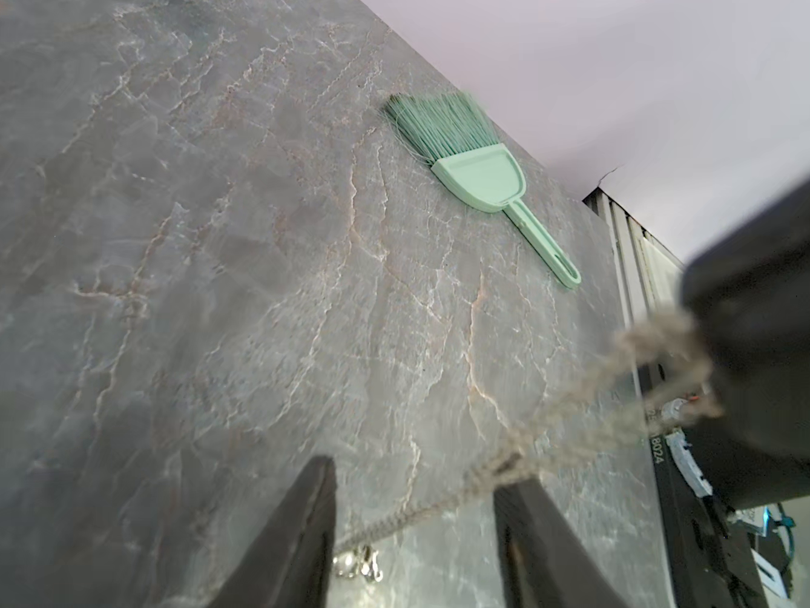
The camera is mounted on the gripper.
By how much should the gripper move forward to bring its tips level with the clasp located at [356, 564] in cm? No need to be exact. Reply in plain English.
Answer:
Looks like 1 cm.
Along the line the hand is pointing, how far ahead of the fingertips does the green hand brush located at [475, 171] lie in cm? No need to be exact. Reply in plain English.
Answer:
26 cm.
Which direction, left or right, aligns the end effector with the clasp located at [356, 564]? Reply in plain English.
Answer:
Left, no doubt.
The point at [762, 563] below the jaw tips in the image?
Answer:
Yes.
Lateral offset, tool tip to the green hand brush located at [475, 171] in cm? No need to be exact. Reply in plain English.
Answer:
It's 6 cm to the right.
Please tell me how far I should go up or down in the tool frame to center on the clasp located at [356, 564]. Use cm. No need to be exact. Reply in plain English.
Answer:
Moving 6 cm down aligns it.
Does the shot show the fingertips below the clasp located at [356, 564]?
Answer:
No.
